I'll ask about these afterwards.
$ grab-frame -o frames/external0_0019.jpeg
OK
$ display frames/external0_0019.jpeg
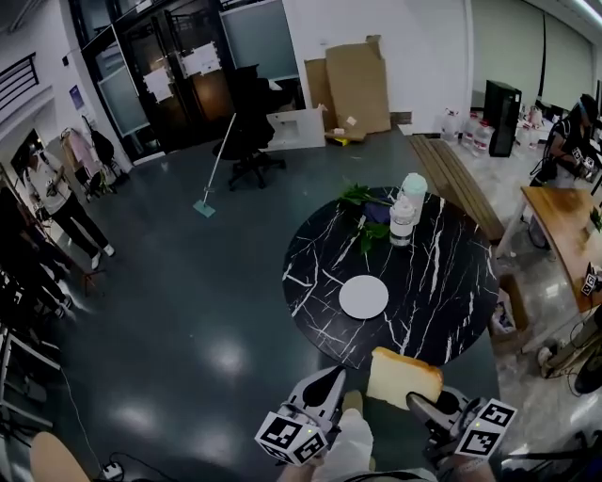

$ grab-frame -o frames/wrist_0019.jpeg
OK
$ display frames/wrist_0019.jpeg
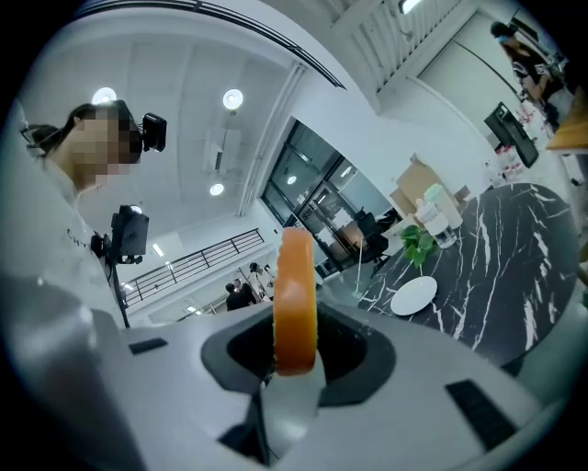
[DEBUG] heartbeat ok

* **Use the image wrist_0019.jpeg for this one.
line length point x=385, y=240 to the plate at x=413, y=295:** 2.09 m
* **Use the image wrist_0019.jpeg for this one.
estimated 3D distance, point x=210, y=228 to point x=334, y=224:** 4.88 m
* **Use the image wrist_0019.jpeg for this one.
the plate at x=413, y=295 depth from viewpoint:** 0.34 m
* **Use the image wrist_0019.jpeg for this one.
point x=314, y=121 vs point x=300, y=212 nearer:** point x=314, y=121
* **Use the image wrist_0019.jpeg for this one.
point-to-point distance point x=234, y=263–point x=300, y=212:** 3.05 m
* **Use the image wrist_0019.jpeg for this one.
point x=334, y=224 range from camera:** 4.13 m
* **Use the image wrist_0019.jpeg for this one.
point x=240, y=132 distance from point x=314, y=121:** 2.28 m
